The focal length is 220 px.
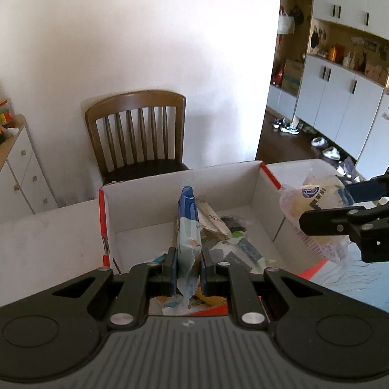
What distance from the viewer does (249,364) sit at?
4.0 cm

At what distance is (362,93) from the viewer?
1.48 metres

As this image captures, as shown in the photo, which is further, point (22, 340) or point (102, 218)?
point (102, 218)

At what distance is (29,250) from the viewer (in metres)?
0.34

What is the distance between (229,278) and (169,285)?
26mm

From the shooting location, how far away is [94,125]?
862 millimetres

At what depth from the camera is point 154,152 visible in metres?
1.10

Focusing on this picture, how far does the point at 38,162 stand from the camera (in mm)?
901

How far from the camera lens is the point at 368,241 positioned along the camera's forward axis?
88 mm

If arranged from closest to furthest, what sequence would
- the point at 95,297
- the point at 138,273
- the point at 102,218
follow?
the point at 95,297 < the point at 138,273 < the point at 102,218

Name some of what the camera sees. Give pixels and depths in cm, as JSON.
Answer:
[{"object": "open cardboard box", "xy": [145, 212], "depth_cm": 37.4}, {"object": "brown wooden chair", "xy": [144, 168], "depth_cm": 108.0}, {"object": "blue-and-white snack packet", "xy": [188, 227], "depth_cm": 13.6}, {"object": "pale table", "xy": [40, 239], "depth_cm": 35.9}]

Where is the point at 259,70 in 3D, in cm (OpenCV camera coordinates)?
(36.1, -67.8, 106.2)

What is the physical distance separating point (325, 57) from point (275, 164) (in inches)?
89.74

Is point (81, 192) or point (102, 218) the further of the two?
point (81, 192)

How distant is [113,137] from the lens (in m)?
0.98

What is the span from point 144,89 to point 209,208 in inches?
30.83

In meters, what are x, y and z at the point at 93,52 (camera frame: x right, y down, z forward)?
(-0.406, -0.584, 0.711)

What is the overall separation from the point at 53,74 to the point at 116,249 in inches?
32.27
